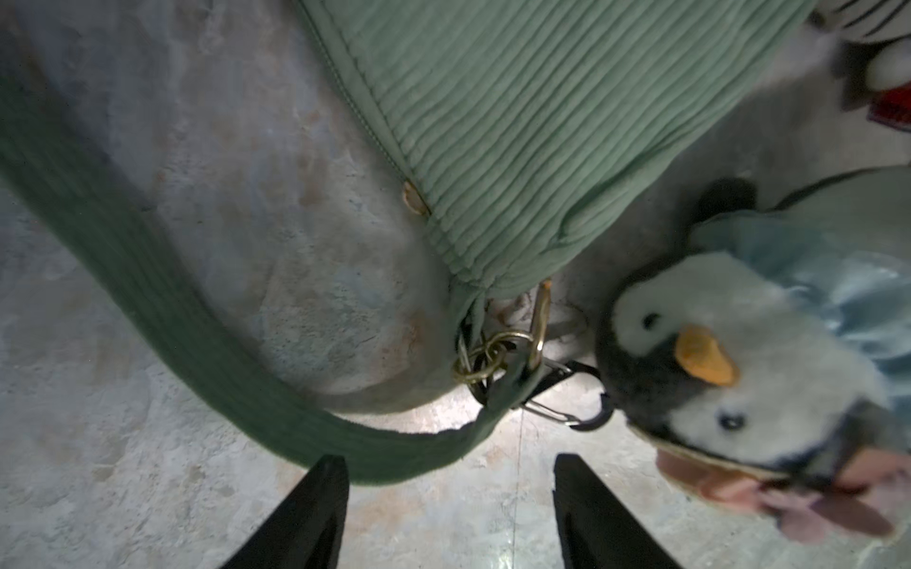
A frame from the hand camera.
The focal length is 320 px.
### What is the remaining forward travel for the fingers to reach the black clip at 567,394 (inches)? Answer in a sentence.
Only counting the approach direction, the black clip at 567,394 is forward of the fingertip plane by 1.5 inches.

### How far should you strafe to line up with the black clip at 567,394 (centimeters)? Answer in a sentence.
The off-center distance of the black clip at 567,394 from the gripper centerline is 4.9 centimeters to the right.

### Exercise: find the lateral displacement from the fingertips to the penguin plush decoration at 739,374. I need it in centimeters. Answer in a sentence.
The side offset from the fingertips to the penguin plush decoration at 739,374 works out to 7.5 centimeters to the right.

